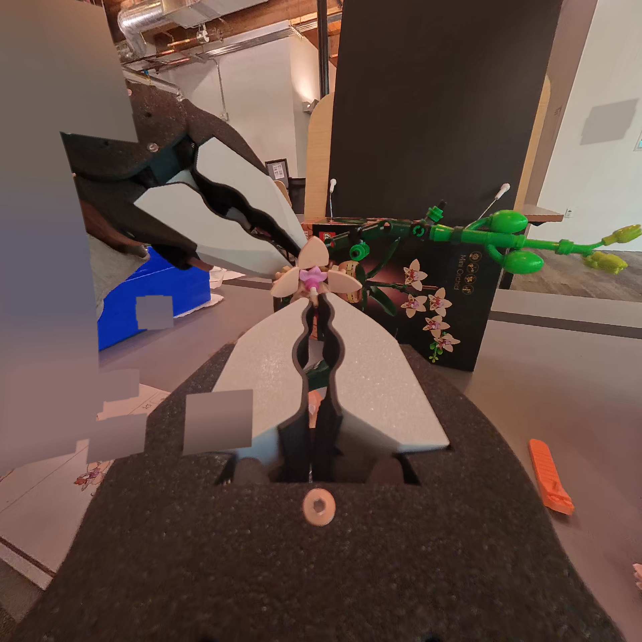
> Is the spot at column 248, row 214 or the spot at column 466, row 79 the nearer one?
the spot at column 248, row 214
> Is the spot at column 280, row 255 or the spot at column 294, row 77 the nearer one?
the spot at column 280, row 255
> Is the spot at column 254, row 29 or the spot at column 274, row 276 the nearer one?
the spot at column 274, row 276
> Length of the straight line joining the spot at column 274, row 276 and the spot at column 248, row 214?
Best guess: 4.0 centimetres.
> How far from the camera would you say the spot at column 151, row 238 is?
Estimated at 14.2 centimetres.
